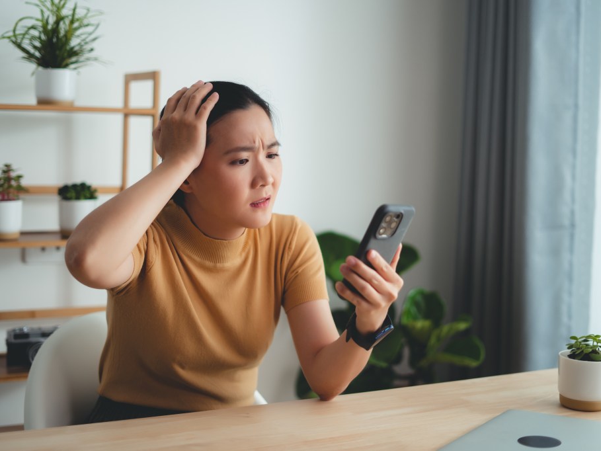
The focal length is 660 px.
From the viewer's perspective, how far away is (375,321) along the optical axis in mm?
1053

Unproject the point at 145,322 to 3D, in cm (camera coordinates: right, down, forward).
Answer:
(-28, 17, 120)

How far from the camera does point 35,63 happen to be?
224cm

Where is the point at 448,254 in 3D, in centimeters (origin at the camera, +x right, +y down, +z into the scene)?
(68, 14, 305)

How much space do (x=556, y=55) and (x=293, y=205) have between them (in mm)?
1148

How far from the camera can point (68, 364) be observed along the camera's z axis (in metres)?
1.27

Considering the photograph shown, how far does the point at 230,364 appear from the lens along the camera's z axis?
125cm

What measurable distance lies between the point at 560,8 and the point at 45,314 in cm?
210

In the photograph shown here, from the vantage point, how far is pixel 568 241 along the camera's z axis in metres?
2.38

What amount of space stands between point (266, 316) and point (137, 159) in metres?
1.41

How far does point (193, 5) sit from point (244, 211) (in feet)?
5.29

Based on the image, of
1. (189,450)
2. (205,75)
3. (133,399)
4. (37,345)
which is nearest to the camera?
(189,450)

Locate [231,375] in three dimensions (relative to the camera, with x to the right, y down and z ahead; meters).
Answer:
(-0.13, 0.29, 1.27)

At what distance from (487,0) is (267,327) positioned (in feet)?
6.52

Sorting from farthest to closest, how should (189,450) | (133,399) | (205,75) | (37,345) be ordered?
(205,75) → (37,345) → (133,399) → (189,450)

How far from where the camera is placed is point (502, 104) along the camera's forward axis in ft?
8.69

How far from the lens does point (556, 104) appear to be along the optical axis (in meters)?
2.38

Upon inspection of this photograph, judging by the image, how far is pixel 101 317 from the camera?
1.41 m

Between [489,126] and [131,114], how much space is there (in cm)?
142

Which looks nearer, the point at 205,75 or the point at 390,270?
the point at 390,270

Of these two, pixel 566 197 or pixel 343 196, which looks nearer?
pixel 566 197

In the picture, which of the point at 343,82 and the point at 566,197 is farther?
the point at 343,82

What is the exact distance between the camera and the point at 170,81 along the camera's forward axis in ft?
8.31
